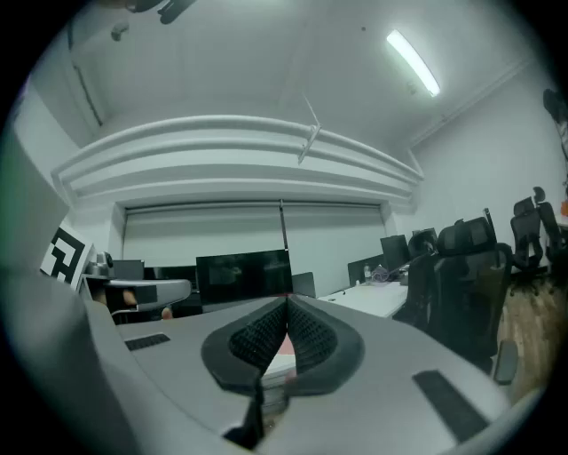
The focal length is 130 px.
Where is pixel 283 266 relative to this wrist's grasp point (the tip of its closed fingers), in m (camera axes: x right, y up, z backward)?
(-0.015, -0.208, -0.845)

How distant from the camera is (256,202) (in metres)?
1.458

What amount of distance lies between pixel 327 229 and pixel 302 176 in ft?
2.424

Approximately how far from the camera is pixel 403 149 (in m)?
2.285

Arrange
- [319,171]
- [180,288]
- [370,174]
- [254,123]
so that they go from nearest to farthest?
[180,288] < [254,123] < [319,171] < [370,174]

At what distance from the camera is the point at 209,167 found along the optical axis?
1117mm

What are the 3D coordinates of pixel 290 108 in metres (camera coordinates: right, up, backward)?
(0.061, 1.864, -1.673)

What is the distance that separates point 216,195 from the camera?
124.0 centimetres

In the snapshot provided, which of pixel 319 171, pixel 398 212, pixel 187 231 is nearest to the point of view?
pixel 187 231

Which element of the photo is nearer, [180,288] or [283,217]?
[180,288]

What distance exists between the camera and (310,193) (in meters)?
1.516

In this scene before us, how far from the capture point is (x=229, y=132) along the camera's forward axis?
1.173 meters

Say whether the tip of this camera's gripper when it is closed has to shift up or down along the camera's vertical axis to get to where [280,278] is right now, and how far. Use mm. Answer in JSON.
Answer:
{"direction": "down", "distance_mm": 292}

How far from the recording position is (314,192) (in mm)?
1521

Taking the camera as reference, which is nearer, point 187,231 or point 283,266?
point 283,266

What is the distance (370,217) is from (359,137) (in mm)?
1742

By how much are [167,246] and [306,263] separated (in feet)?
4.858

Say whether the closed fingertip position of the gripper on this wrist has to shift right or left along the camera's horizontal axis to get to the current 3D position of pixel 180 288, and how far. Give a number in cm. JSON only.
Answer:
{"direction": "left", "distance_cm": 12.6}

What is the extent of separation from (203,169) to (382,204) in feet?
9.079

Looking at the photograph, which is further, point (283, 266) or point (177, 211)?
point (177, 211)

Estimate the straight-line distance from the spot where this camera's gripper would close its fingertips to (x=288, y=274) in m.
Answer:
0.886

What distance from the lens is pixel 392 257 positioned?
1.100 metres

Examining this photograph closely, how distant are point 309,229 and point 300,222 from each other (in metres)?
0.138

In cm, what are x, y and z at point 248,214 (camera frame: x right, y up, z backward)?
(-41.9, 16.5, -143.1)

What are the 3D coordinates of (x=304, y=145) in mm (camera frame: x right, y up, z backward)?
(166, 772, -1111)

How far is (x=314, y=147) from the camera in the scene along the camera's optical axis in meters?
1.172

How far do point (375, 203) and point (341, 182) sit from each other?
943 millimetres
